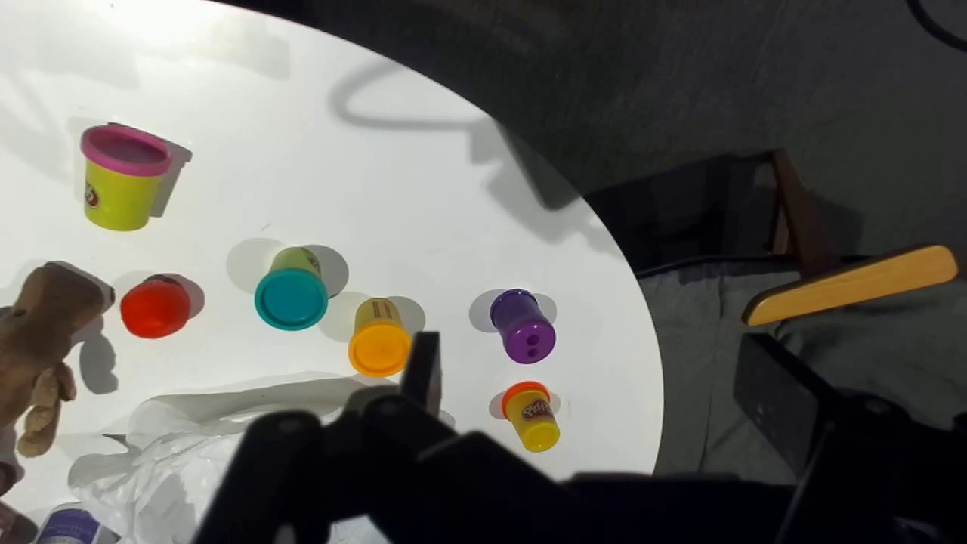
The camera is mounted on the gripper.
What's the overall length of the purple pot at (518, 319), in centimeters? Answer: I'd say 7.1 centimeters.
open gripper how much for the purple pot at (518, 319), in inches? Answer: My estimate is 1.5 inches.
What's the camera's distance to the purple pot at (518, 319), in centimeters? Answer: Its depth is about 46.9 centimeters.
